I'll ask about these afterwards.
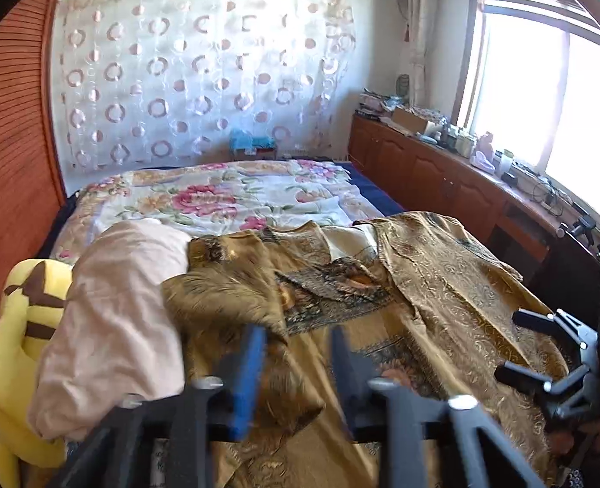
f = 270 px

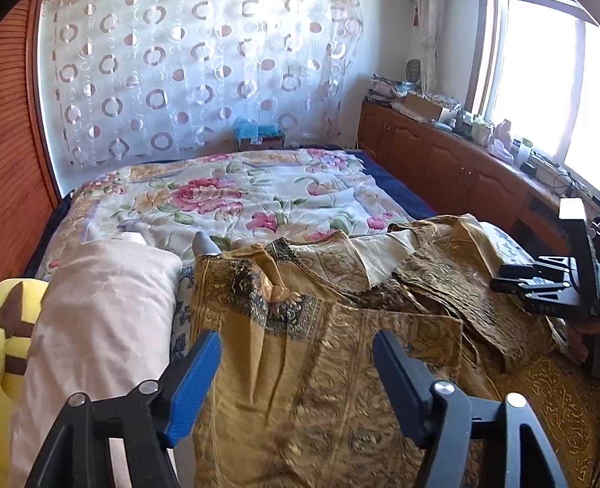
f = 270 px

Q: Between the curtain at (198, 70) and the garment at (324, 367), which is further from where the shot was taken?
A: The more distant is the curtain.
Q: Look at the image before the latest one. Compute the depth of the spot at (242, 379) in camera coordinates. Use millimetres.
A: That's 70mm.
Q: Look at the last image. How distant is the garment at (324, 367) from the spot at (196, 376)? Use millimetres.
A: It comes to 126mm.
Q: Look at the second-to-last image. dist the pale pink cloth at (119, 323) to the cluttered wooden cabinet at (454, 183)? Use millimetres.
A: Roughly 1610mm.
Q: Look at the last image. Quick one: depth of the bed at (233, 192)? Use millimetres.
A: Close to 920mm.
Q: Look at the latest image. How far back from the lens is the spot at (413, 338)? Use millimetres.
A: Estimated at 206mm.
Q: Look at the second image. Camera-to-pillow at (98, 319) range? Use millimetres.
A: Depth: 147mm.
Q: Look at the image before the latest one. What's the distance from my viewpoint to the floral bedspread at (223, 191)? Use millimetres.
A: It's 1052mm away.
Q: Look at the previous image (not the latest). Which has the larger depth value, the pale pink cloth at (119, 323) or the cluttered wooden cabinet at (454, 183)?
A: My answer is the cluttered wooden cabinet.
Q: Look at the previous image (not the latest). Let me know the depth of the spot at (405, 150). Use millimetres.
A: It's roughly 1648mm from the lens.
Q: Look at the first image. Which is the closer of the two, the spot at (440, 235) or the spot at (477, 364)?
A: The spot at (477, 364), by the look of it.
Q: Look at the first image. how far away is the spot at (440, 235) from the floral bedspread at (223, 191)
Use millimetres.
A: approx 846mm
